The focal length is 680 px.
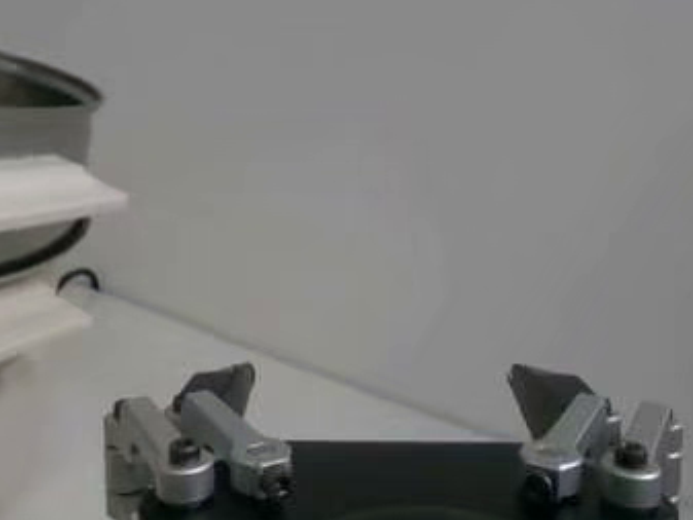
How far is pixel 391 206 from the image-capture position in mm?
555

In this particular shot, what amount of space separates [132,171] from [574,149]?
389 mm

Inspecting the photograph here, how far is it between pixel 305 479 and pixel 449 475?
1.30 inches

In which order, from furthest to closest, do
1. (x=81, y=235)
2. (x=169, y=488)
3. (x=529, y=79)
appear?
(x=529, y=79) → (x=81, y=235) → (x=169, y=488)

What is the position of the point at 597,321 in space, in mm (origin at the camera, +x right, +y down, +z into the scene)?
(196, 47, 527)

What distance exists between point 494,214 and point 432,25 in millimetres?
156

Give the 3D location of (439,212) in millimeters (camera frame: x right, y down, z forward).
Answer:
(75, -39, 545)

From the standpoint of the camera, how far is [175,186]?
610 mm

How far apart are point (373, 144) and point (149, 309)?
0.27 meters

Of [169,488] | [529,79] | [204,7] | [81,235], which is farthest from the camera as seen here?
[204,7]

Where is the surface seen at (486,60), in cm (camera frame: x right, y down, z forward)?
(10.8, -15.3, 50.8)

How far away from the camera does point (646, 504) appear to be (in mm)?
150

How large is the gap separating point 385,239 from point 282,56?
17.8 cm

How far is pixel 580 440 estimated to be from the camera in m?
0.17

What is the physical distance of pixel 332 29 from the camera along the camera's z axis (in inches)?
21.46

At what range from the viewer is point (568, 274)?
0.53 meters

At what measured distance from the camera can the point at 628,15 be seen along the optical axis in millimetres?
470

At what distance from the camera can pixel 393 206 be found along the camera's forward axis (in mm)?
555

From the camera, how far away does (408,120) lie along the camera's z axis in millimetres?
539

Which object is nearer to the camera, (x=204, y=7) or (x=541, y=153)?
(x=541, y=153)

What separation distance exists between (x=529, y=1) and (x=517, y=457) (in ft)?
1.35
